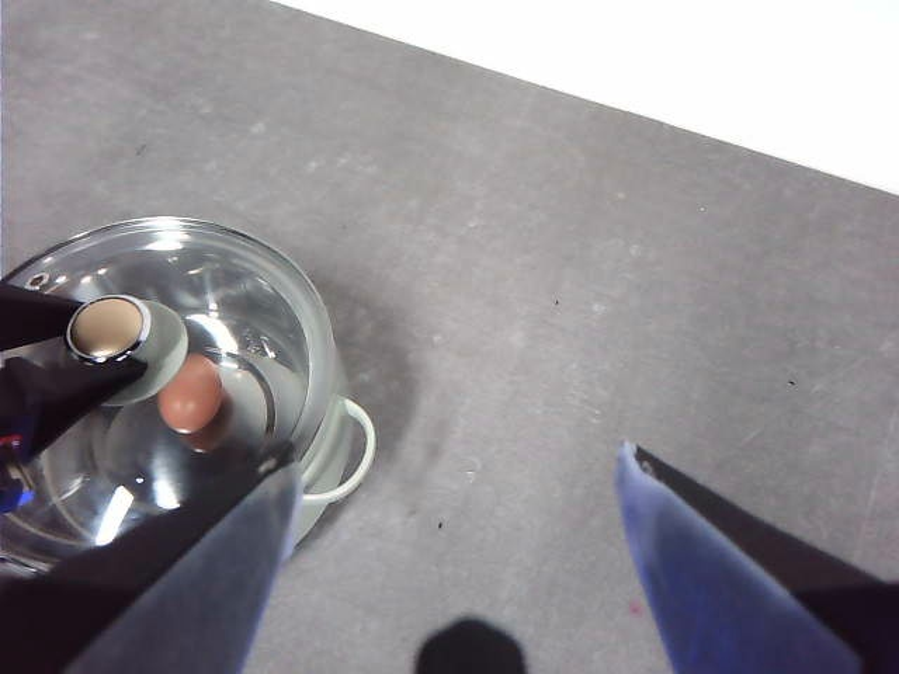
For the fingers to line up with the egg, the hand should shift 16.5 cm to the left.
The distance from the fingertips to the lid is 38.0 cm.
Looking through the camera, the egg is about 38.7 cm away.
